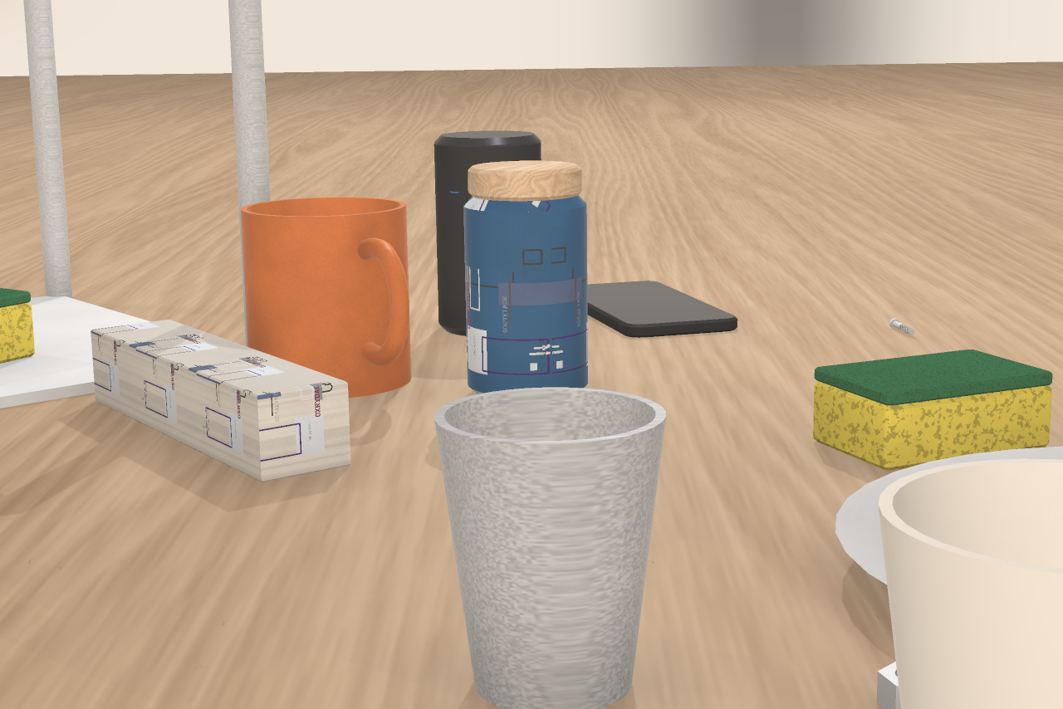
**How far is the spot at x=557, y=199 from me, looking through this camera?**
about 83.1cm

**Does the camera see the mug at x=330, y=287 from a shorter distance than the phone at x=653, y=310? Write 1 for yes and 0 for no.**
1

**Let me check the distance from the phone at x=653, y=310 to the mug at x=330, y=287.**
about 27.1cm

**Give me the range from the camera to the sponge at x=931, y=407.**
about 72.3cm

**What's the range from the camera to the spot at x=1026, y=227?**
about 147.0cm

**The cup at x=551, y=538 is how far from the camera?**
about 46.1cm

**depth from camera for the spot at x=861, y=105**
about 318.8cm

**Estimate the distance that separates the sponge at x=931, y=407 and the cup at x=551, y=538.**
about 31.3cm

